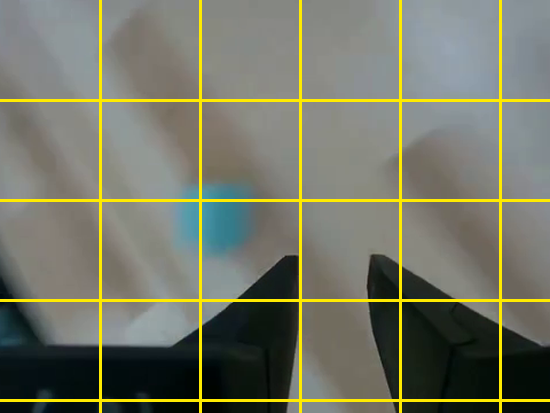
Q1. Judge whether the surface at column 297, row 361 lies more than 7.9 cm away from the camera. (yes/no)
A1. yes

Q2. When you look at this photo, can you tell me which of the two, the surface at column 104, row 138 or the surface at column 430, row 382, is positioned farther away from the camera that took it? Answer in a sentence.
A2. The surface at column 104, row 138 is more distant.

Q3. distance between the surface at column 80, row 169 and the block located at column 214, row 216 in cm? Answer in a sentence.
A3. The distance is about 9.6 cm.

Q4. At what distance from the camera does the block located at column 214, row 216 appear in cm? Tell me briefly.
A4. Estimated at 19.9 cm.

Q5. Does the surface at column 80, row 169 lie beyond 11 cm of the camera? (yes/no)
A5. yes

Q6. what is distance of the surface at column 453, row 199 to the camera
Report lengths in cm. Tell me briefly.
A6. Somewhere near 16.7 cm.

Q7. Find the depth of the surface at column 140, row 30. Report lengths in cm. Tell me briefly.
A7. Approximately 21.3 cm.

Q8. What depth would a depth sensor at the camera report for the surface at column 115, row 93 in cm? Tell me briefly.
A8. Close to 22.1 cm.

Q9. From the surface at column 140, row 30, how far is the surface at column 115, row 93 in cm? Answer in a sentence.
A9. It's about 3.8 cm.

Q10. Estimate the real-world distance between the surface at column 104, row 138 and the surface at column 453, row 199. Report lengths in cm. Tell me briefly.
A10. Estimated: 19.5 cm.

